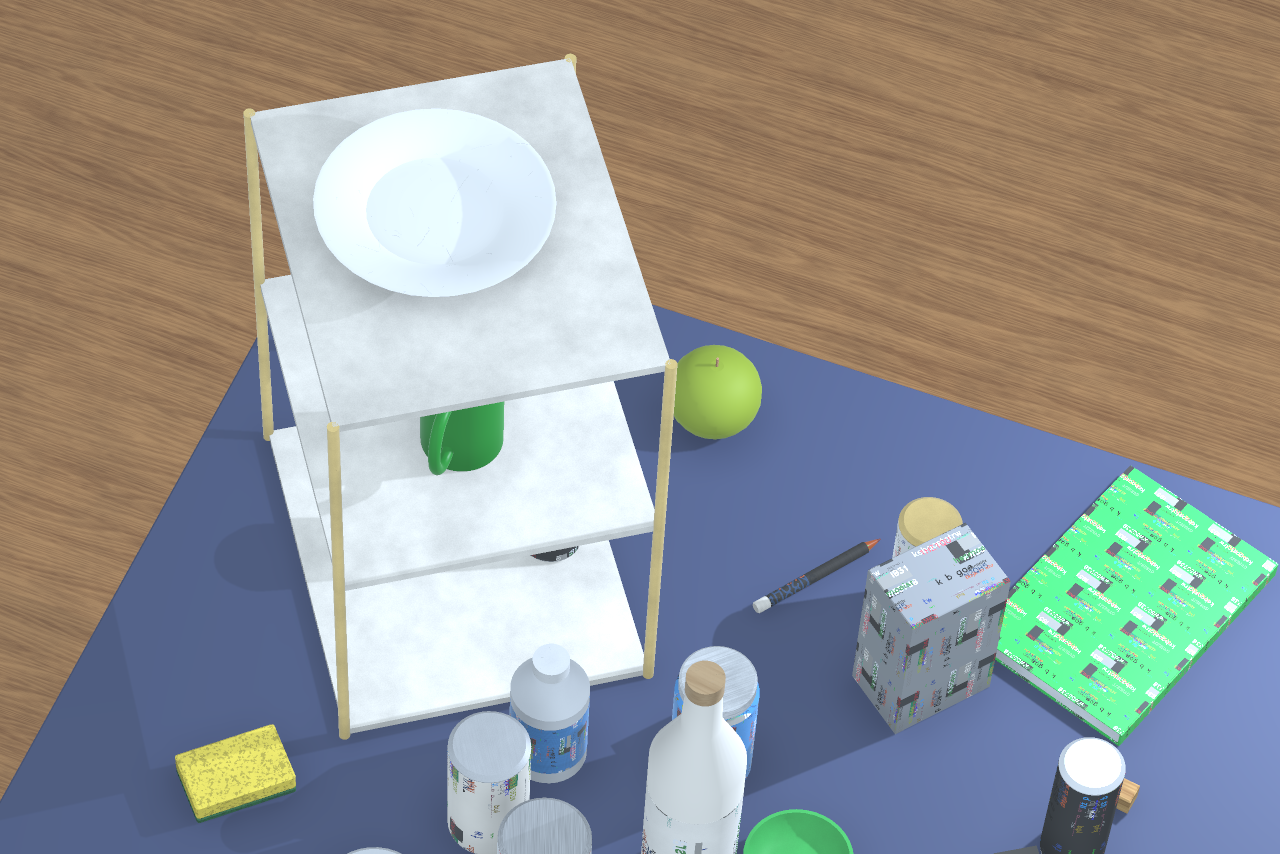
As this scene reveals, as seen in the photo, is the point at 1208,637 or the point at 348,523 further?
the point at 1208,637

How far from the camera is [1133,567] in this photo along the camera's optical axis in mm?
3458

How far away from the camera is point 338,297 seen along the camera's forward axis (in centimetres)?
307.3

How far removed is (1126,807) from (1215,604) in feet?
0.707

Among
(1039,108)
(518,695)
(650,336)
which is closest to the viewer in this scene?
(650,336)

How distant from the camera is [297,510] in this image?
11.387ft

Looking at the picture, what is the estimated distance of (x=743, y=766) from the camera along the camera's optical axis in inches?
123.02

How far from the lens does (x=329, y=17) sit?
4793 millimetres

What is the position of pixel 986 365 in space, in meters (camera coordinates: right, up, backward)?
(0.386, 0.068, -4.527)

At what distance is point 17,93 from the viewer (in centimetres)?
470.5

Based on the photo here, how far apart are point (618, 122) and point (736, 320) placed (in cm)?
31.5

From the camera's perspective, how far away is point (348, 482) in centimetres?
323.1

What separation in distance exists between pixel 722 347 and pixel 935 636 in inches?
14.84

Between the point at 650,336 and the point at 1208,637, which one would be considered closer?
the point at 650,336

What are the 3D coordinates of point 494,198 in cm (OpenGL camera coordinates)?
(-11.2, 17.6, -313.0)

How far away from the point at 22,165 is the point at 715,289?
806mm

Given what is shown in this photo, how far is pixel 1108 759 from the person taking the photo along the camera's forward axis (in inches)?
126.27

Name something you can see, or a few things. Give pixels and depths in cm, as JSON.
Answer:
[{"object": "plate", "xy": [434, 202], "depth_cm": 312.6}]
